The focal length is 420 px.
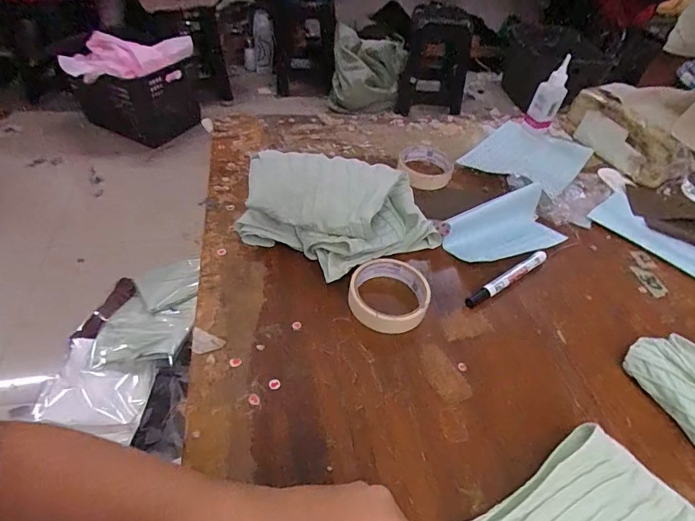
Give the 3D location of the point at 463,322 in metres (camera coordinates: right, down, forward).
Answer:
(0.130, 0.070, 0.478)

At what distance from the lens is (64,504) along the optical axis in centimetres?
27.3

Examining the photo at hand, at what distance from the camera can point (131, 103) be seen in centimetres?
179.2

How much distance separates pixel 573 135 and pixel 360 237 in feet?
1.750

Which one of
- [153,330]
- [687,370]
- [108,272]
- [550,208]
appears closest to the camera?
[687,370]

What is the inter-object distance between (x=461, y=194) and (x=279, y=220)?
0.995ft

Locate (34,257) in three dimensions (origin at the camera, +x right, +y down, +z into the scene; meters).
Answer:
(-1.281, -0.013, 1.715)

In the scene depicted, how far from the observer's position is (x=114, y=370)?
3.596 ft

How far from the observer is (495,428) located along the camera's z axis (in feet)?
1.293

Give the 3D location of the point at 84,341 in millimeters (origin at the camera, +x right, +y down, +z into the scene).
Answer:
(-715, 222, 1140)

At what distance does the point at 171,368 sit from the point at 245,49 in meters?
1.982

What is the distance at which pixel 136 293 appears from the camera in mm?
1309

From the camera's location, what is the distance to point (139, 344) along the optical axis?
3.658 ft

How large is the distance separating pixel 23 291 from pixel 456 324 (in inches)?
77.53

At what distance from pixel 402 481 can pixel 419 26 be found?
2.188 meters

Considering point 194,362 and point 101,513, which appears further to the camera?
point 194,362

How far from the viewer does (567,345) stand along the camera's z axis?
1.526ft

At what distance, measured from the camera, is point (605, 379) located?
0.443 meters

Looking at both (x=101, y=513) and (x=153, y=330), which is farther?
(x=153, y=330)

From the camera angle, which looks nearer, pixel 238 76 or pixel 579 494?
pixel 579 494

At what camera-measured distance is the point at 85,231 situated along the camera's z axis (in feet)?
5.896

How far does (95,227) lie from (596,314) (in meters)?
1.912

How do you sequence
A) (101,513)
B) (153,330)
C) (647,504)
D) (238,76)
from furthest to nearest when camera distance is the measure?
(238,76) → (153,330) → (647,504) → (101,513)
